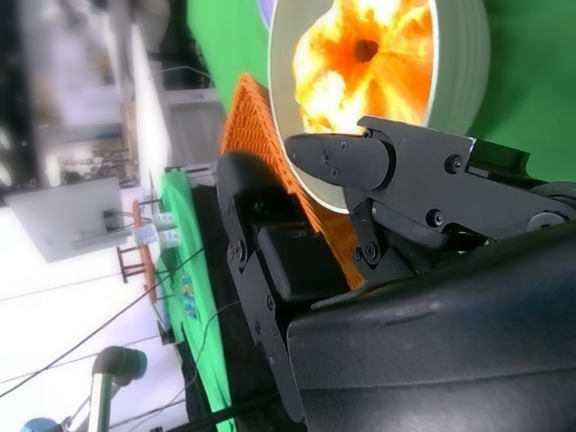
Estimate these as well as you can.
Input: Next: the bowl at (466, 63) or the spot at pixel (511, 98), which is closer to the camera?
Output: The bowl at (466, 63) is closer.
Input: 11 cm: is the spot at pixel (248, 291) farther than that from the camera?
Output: yes
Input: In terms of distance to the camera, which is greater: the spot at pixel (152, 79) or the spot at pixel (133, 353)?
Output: The spot at pixel (133, 353), it's more distant.
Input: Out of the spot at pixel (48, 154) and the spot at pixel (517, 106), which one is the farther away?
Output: The spot at pixel (48, 154) is farther.
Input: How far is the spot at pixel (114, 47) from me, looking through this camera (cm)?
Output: About 222.7 cm.
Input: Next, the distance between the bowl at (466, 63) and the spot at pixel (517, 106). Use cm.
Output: Somewhere around 7.0 cm.
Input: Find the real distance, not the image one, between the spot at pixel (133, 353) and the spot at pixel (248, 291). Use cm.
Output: Around 159.4 cm.
